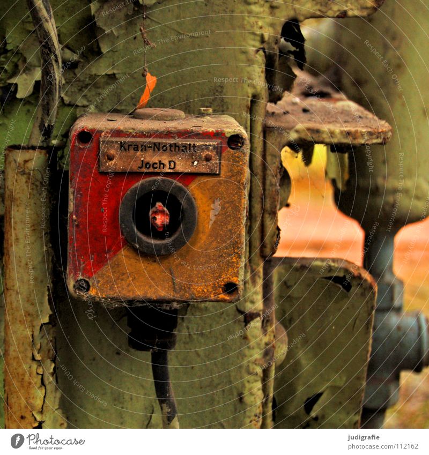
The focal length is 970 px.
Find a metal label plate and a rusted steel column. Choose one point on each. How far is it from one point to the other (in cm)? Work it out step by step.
Metal label plate: at (159, 156), depth: about 54.8 cm
Rusted steel column: at (28, 295), depth: about 59.8 cm
Difference in the image plane: about 11.8 cm
Depth difference = 59.8 - 54.8 = 5.0 cm
Straight-line distance = sqrt(difference in the image plane^2 + depth difference^2) = sqrt(11.8^2 + 5.0^2) = 12.8 cm
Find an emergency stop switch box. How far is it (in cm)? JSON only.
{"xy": [157, 207], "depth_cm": 54.7}
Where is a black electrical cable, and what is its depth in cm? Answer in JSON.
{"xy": [164, 388], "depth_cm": 62.4}
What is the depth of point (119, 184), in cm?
55.1
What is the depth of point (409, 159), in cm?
70.6
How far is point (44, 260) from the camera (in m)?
0.601
